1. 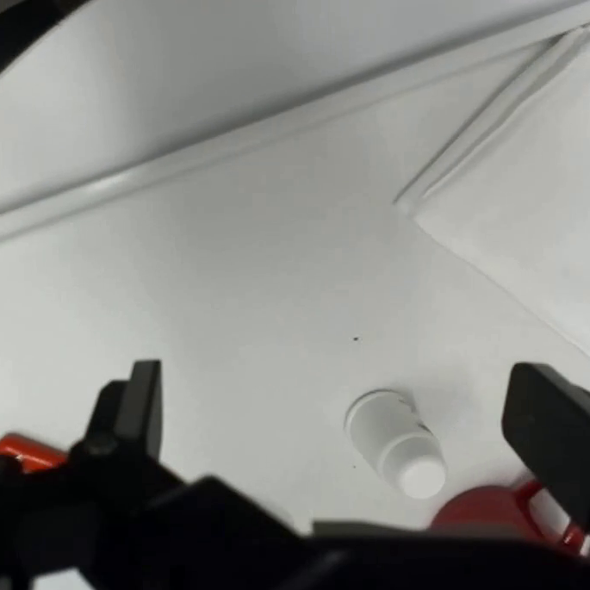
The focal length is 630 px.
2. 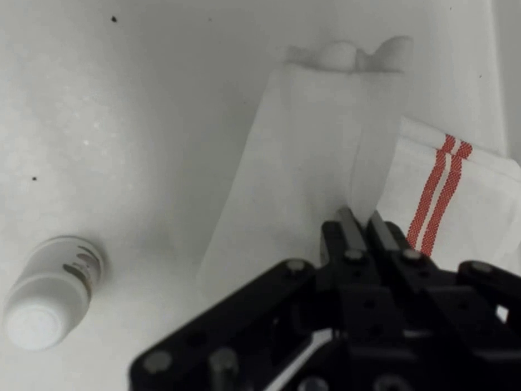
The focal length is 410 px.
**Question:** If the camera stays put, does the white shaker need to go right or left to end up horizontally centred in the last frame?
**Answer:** right

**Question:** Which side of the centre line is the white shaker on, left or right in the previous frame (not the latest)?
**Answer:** right

